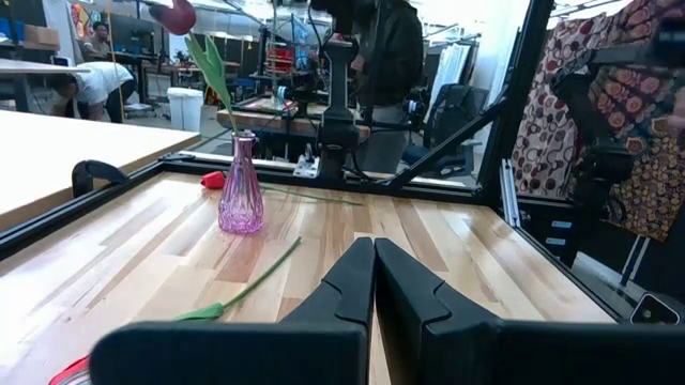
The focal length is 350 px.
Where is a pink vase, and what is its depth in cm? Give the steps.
Position in the image: (241, 204)
Opposite edges: (240, 133), (240, 233)
Span in pixels = 233 - 133 = 100 px
Actual span ≈ 15.1 cm
Depth = focal length * actual span / span in pixels = 350 * 15.1 / 100 = 52.9 cm
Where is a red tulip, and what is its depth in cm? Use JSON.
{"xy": [177, 17], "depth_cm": 43.8}
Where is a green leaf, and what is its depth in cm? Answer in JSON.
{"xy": [210, 313], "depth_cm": 35.3}
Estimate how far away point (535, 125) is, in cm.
331.5
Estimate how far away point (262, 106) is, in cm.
202.2
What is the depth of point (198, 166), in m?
0.764
